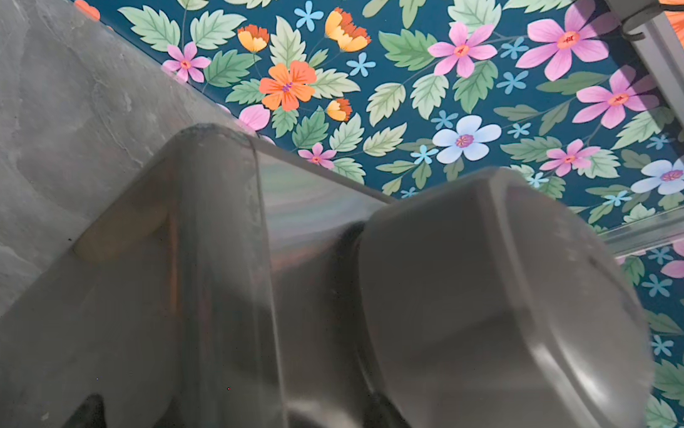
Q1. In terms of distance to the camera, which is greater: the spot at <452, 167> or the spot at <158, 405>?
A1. the spot at <452, 167>

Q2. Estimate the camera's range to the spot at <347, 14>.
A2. 0.50 m

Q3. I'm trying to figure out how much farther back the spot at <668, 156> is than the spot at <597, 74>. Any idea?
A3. 0.12 m

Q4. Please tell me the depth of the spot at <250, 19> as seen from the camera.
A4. 0.49 m

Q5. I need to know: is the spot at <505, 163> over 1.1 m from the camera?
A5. no

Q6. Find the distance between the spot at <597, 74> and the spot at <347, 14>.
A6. 0.31 m

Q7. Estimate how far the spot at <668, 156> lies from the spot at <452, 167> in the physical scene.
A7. 0.28 m

